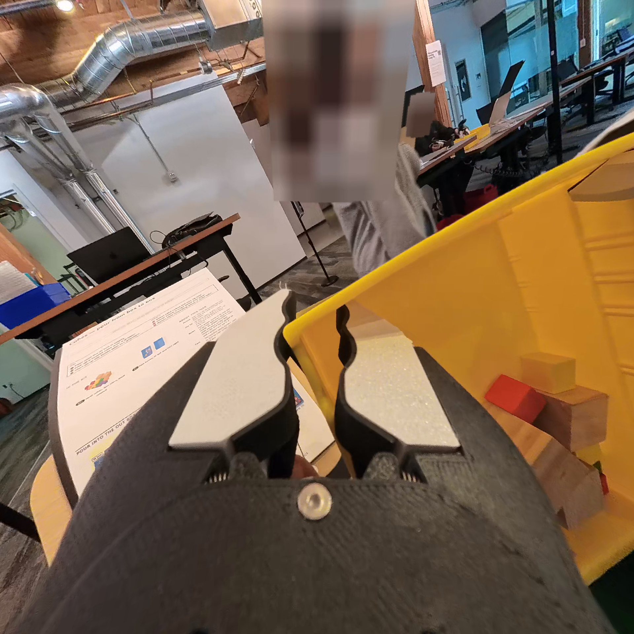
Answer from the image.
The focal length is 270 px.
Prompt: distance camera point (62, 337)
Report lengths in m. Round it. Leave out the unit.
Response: 1.25

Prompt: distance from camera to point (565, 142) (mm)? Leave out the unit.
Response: 4086

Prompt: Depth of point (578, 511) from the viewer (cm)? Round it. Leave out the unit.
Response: 19

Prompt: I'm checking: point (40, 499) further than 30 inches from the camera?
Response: No

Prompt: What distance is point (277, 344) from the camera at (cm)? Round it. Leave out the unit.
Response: 9

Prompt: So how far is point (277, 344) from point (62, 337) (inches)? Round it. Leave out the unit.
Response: 65

